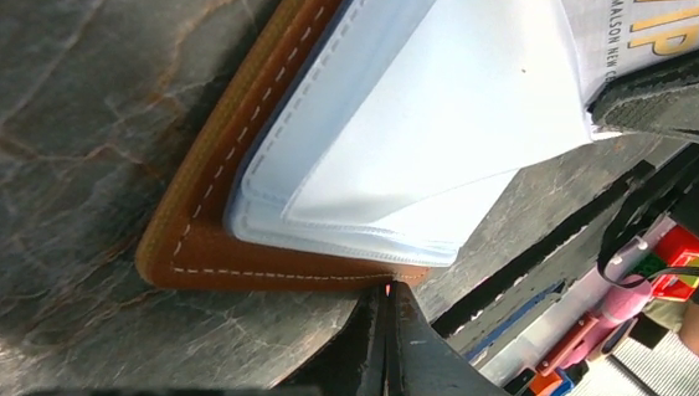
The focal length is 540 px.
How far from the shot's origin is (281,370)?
143mm

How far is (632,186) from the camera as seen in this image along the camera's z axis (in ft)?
1.060

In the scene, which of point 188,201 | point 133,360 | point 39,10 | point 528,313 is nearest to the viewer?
point 39,10

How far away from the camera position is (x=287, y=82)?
0.073m

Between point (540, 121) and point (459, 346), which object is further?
point (459, 346)

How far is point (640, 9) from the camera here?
92mm

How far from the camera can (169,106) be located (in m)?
0.067

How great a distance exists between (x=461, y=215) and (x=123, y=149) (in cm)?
9.7

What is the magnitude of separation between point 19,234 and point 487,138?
0.266 ft

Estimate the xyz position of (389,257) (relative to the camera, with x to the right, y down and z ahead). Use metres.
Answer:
(0.009, 0.014, 0.123)

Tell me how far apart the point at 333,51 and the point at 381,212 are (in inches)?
1.58

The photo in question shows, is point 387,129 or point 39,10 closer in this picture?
point 39,10

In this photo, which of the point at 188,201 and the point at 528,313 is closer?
the point at 188,201

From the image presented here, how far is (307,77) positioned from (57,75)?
0.029 meters

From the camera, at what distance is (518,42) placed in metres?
0.093

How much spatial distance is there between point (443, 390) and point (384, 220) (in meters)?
0.043

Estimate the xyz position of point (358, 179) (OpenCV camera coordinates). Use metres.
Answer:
(0.002, -0.003, 0.092)

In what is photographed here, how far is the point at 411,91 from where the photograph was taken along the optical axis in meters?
0.086

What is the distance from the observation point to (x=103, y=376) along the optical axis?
0.308 ft

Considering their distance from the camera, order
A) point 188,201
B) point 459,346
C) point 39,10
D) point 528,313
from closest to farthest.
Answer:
point 39,10 → point 188,201 → point 459,346 → point 528,313

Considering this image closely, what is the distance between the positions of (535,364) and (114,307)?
0.654 metres

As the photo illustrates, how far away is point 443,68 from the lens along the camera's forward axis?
8.6 centimetres

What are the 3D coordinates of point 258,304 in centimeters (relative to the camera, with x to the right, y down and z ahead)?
(-1.8, 2.2, 11.2)
